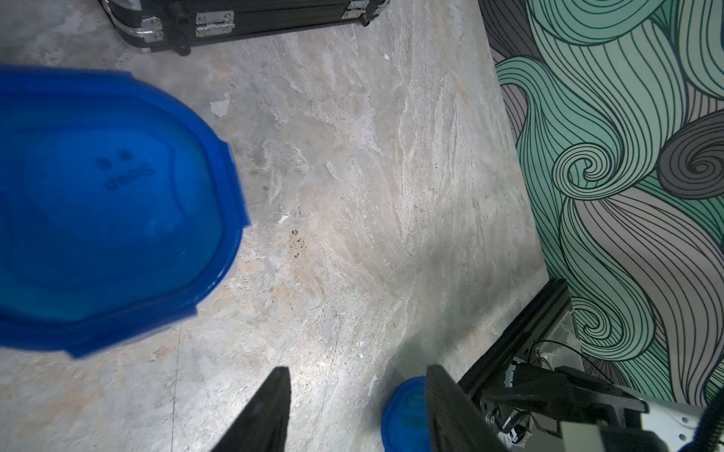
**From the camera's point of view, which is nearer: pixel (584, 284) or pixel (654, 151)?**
Pixel (654, 151).

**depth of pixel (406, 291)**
0.333 meters.

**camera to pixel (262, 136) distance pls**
0.254 meters.

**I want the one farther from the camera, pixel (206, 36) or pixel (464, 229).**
Pixel (464, 229).

